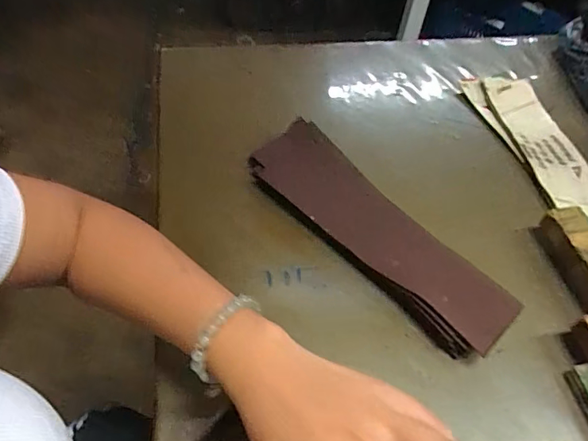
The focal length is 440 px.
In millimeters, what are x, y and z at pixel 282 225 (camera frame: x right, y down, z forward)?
(-12, 6, 468)

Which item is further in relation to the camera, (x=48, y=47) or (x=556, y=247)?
(x=48, y=47)

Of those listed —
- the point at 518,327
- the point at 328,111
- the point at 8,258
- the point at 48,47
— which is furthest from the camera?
the point at 48,47

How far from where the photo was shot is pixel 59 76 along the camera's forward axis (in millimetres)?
1038

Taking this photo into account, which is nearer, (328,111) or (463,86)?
(463,86)

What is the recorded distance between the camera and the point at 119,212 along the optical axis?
0.356 metres

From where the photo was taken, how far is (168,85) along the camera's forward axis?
793 millimetres

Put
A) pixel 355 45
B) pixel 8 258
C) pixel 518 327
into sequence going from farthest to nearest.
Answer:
pixel 355 45 → pixel 518 327 → pixel 8 258

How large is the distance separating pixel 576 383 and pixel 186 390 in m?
0.329

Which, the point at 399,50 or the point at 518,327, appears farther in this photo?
the point at 399,50

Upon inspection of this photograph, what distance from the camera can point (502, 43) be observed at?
74.0 centimetres

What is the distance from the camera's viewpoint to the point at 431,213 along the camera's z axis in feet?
1.760

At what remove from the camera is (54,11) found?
88.2 centimetres

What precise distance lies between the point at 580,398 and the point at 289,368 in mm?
275

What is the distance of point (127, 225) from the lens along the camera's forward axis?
33.8 cm

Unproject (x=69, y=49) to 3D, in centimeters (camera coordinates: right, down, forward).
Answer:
(-48.4, -36.9, 95.3)

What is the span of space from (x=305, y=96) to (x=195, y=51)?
0.199 meters

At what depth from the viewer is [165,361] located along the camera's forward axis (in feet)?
1.232

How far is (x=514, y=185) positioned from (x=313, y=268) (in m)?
0.273

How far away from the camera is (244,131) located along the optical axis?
867mm

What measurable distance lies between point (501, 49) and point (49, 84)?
3.188 feet

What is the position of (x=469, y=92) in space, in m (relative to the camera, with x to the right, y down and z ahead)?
(0.251, -0.183, 0.631)

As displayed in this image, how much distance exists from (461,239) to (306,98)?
1.315 feet
